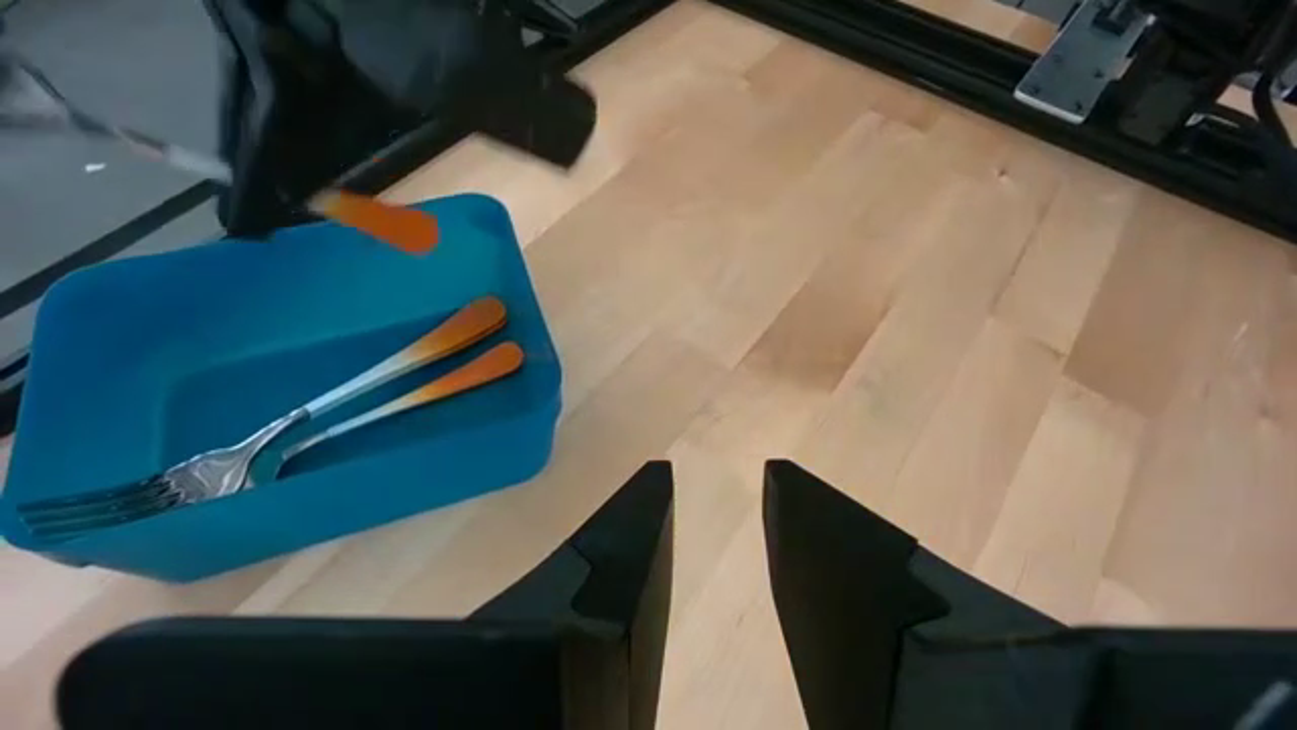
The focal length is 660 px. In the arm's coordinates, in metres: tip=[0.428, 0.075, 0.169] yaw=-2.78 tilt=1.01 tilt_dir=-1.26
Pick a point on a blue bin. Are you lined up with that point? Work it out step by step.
Blue bin: pixel (195, 337)
Going straight down, the gripper lands at: (645, 703)
Gap right in the picture: about -0.211 m
Gap up in the picture: about 0.142 m
Picture right, in the arm's axes = (cos(yaw), sin(yaw)) = (cos(-2.78), sin(-2.78)) = (-0.935, -0.354)
Picture up, in the arm's axes = (-sin(yaw), cos(yaw)) = (0.354, -0.935)
Move = gap right * picture right + gap up * picture up = -0.211 * (-0.935, -0.354) + 0.142 * (0.354, -0.935) = (0.248, -0.058) m
New position = tip + move = (0.428, 0.075) + (0.248, -0.058) = (0.676, 0.017) m
Length of the move = sqrt(0.248^2 + (-0.058)^2) = 0.255 m
Lined up (within 0.02 m)? 0.255 >= 0.02, so no
